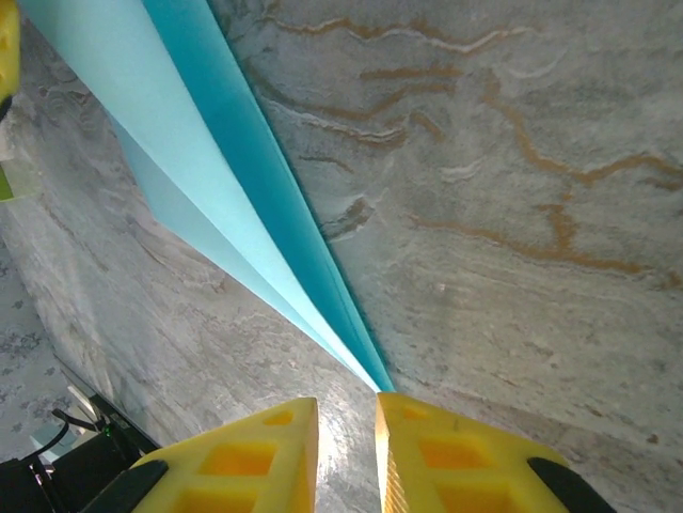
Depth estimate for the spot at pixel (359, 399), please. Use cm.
Roughly 13 cm.

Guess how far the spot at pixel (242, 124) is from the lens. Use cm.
Roughly 12 cm.

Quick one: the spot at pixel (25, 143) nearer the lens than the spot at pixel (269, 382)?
No.

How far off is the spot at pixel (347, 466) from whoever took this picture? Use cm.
Roughly 15 cm.

